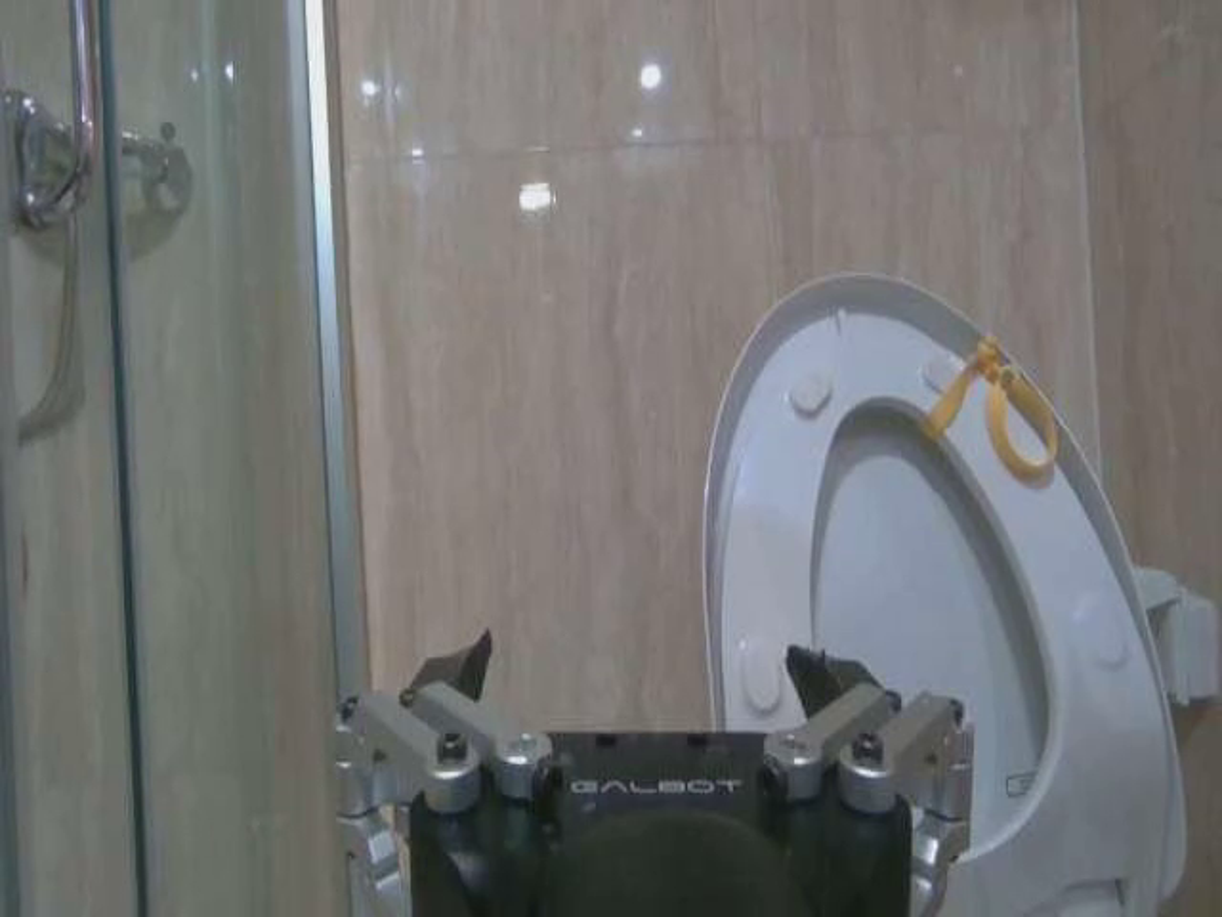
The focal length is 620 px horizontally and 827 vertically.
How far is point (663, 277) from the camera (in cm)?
85.9
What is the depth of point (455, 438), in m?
0.82
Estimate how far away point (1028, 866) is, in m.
0.47
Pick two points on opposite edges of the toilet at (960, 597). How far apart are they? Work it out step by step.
Real span ≈ 37.1 cm
Opposite edges: (707, 615), (1134, 586)
Apparent span = sqrt((1134 - 707)^2 + (615 - 586)^2) = 428 px
